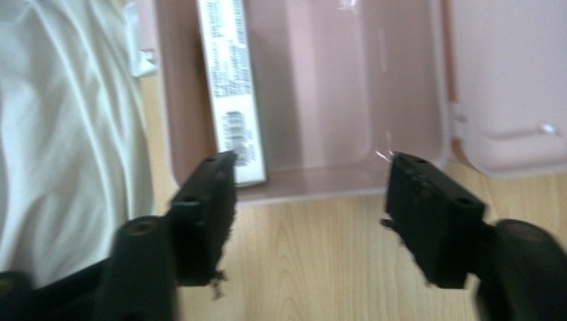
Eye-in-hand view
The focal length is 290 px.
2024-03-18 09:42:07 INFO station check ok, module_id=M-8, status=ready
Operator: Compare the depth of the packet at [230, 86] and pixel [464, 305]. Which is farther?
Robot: pixel [464, 305]
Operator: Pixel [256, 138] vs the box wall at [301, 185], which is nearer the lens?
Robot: pixel [256, 138]
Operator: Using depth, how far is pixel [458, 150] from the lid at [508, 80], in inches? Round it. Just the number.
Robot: 3
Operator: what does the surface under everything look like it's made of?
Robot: it looks like light-coloured wood.
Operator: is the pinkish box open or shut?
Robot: it's open, so you can see inside it.
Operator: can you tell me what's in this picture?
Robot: a pinkish box with a long white printed package inside sits on a light wooden surface, next to some pale fabric, with black gripper fingers in the foreground.
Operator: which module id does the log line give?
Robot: it's M-8
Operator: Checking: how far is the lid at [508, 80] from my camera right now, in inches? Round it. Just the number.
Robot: 9
